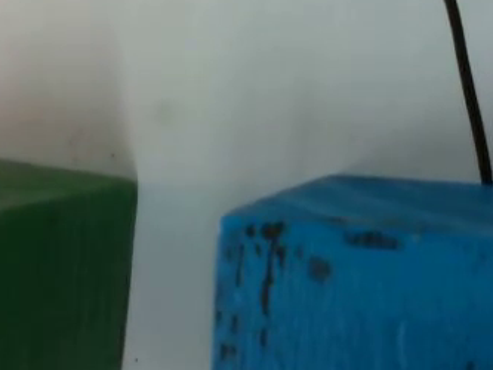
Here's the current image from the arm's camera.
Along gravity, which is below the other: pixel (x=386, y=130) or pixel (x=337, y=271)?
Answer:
pixel (x=386, y=130)
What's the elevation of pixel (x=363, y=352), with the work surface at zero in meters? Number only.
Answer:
0.056
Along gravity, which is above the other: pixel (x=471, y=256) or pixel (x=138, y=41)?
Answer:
pixel (x=471, y=256)
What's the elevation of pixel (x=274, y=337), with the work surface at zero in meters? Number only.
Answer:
0.056
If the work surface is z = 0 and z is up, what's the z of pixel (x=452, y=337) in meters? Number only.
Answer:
0.056
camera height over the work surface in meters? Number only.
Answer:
0.152
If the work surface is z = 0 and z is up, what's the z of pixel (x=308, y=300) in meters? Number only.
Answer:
0.056
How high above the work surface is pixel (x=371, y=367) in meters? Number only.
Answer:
0.056
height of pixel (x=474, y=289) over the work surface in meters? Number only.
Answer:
0.056
